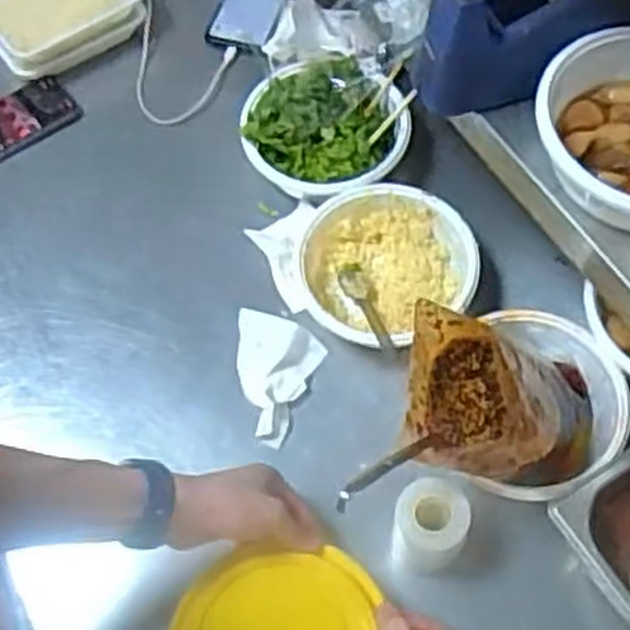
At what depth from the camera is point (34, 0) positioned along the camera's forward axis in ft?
3.48

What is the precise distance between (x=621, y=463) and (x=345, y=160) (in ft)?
1.38

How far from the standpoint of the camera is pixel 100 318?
3.016 ft

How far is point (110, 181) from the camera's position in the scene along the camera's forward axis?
3.314 ft

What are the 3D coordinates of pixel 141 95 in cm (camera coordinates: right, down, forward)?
(-20.2, -25.6, 107.9)

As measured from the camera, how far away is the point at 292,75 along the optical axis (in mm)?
1000

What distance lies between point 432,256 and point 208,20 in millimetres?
438

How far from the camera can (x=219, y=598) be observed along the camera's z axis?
28.03 inches

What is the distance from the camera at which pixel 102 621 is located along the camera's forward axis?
76.6 centimetres

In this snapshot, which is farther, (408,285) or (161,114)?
(161,114)

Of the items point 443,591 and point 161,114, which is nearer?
point 443,591

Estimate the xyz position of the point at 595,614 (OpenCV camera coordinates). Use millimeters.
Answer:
(230, 246, 756)

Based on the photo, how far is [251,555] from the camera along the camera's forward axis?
2.385 ft

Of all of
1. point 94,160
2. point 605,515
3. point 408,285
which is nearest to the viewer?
point 605,515

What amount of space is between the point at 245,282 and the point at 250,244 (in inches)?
1.75

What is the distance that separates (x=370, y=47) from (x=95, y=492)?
1.897 ft

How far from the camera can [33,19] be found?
41.48 inches

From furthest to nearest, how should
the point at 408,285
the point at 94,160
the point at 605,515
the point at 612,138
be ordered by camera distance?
the point at 94,160 > the point at 408,285 > the point at 605,515 > the point at 612,138

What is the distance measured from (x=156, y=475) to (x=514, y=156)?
0.36 metres

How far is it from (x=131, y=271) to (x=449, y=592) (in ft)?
1.45

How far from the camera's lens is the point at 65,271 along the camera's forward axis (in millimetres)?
942

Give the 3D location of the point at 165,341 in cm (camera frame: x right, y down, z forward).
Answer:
(-14.5, 2.5, 91.3)

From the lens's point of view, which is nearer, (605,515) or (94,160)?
(605,515)
